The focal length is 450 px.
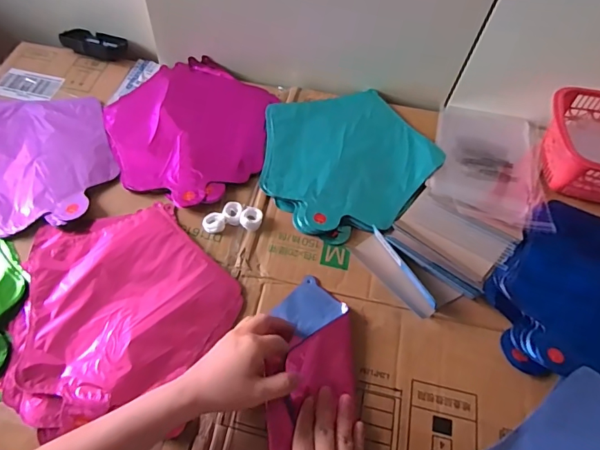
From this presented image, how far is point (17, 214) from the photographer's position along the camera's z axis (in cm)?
52.9

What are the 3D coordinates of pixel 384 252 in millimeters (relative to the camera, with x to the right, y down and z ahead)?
(98, 33, 549)

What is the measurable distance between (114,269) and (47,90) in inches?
14.58

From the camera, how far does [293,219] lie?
56.6cm

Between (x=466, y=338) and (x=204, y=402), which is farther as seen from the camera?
(x=466, y=338)

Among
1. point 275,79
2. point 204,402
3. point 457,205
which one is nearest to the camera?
point 204,402

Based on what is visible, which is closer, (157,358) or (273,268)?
(157,358)

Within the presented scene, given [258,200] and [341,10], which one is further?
[341,10]

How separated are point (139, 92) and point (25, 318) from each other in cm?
38.4

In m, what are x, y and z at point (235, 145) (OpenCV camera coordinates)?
(-0.094, -0.111, 0.624)

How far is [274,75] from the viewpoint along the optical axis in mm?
713

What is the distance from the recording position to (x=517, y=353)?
505 millimetres

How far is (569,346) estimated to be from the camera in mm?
532

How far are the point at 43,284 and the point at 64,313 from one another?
0.153 feet

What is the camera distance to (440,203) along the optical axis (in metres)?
0.583

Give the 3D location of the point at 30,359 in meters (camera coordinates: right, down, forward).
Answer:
(-0.284, 0.142, 0.437)

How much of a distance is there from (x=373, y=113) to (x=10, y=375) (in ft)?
1.896

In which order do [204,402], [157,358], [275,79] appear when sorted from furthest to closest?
[275,79], [157,358], [204,402]

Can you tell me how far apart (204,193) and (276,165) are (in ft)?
0.354

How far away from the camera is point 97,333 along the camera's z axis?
1.517 ft

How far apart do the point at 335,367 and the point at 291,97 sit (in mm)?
422

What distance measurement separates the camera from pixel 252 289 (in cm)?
51.5

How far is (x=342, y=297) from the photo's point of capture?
1.709 feet
